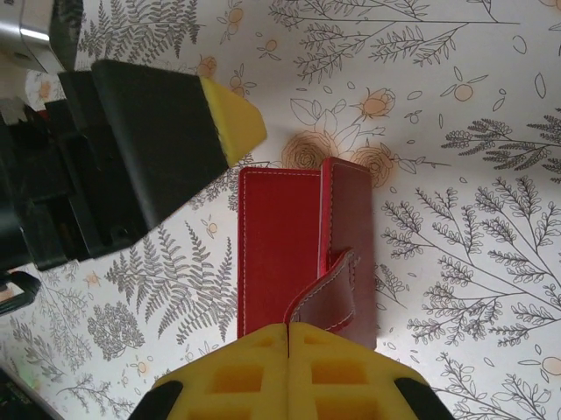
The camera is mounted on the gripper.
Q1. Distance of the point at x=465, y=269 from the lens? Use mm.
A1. 186 mm.

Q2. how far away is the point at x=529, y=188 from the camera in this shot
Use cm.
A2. 17.4 cm.

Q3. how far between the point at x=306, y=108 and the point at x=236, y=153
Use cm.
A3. 11.7 cm.

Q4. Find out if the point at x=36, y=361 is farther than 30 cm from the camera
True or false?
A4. True.

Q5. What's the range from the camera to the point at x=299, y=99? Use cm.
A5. 23.3 cm.

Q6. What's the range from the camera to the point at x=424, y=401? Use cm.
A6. 5.6 cm.

